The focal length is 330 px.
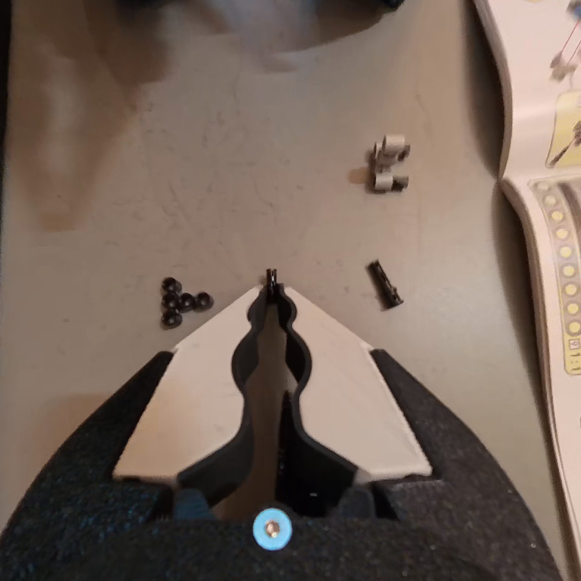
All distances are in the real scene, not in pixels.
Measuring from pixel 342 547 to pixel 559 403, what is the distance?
0.148 meters

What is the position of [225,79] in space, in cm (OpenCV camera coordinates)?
(-3.5, -11.0, 18.3)

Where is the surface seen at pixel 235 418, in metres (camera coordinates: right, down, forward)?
(-0.013, 0.030, 0.071)

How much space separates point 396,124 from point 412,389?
14.6 centimetres

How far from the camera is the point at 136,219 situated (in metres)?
0.168

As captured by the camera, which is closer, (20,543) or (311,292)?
(20,543)

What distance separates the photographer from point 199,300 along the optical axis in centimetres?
15.4

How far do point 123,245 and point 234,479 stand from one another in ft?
0.449

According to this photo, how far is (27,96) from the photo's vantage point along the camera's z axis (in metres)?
0.182

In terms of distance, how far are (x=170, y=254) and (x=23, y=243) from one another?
7.8cm

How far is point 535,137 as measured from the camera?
0.530 feet

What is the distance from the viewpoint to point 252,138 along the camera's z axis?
0.176 metres

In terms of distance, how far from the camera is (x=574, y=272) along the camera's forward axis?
14.7 centimetres

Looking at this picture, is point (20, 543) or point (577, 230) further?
point (577, 230)

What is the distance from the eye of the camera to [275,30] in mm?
188

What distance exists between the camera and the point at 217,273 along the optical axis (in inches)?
6.40

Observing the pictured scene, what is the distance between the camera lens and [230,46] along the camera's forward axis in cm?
18.7

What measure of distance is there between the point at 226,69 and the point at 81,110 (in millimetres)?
81

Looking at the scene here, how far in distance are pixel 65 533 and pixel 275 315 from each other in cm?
11.6

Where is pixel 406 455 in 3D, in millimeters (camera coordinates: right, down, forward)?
(24, 34, 65)
